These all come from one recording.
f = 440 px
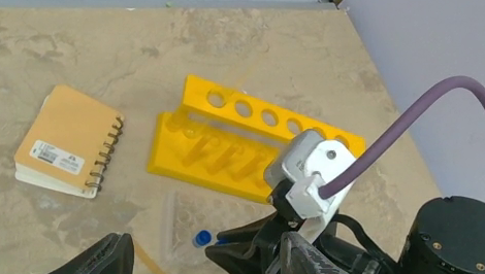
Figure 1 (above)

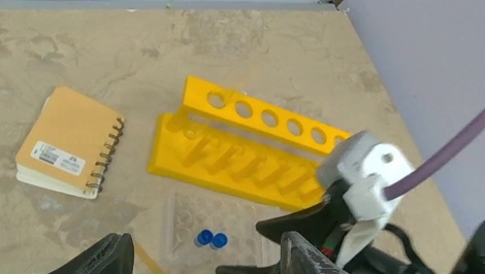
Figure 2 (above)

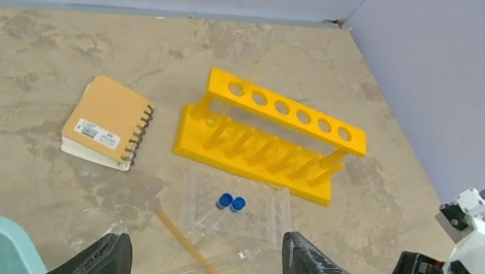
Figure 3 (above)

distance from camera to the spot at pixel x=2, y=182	442 mm
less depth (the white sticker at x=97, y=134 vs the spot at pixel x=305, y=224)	the white sticker at x=97, y=134
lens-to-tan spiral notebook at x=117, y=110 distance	535 mm
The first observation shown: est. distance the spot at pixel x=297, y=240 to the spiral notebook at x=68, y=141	375 mm
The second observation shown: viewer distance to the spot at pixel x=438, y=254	644 mm
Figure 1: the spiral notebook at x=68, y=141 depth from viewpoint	449 mm
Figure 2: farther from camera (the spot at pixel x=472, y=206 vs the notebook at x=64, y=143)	the spot at pixel x=472, y=206
